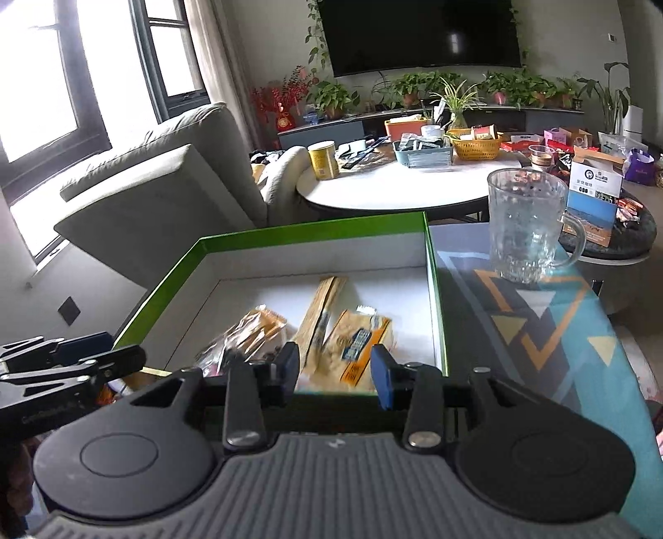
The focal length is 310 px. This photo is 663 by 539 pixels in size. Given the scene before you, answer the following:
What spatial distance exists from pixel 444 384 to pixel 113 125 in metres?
1.85

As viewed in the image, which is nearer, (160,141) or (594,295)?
(594,295)

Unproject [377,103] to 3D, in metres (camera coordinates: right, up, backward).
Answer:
(0.346, 1.394, -2.207)

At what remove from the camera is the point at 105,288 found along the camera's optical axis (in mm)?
1065

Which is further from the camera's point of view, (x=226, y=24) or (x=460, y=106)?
(x=226, y=24)

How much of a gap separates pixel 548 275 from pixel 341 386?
252mm

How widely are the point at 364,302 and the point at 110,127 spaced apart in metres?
1.71

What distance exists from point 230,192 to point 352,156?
0.50m

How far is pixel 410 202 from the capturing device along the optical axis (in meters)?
0.70

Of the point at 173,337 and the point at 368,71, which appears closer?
the point at 173,337

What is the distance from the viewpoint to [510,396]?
0.234 feet

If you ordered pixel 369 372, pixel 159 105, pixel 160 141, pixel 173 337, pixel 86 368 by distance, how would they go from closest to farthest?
pixel 86 368, pixel 369 372, pixel 173 337, pixel 160 141, pixel 159 105

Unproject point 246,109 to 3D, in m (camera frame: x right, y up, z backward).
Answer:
(-0.697, 1.318, -2.128)

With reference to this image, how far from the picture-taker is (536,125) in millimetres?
1886

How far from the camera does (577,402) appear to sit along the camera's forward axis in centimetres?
16.3

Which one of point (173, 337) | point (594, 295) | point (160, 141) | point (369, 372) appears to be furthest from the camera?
point (160, 141)

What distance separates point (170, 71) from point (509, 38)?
2.63 metres

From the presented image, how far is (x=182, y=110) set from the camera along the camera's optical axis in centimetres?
172.5

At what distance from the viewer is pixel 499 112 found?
1.91 metres

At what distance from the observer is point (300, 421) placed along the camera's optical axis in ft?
0.56

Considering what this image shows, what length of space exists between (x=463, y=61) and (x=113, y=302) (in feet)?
9.23

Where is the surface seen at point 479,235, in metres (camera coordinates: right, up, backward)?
(0.187, 0.051, -0.365)

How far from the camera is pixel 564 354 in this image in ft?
0.66
